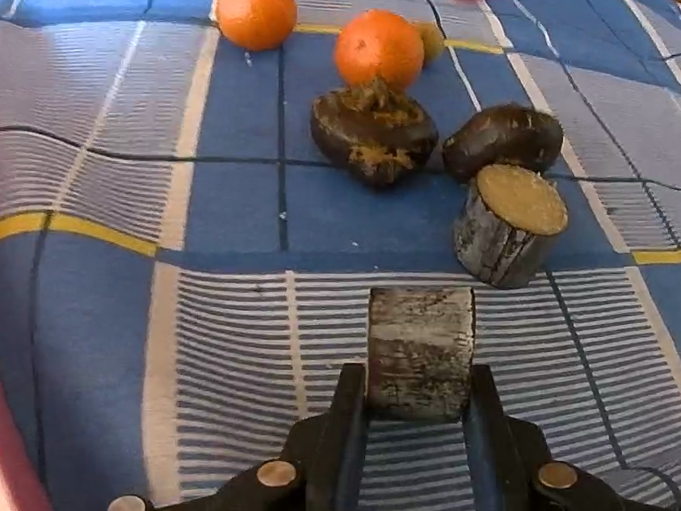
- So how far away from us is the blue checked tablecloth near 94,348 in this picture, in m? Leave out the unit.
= 0.102
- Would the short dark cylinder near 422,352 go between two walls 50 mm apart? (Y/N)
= Y
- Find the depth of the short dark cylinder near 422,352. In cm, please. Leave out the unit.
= 10.4
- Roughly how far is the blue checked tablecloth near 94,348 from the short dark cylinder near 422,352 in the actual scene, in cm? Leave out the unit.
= 8.0
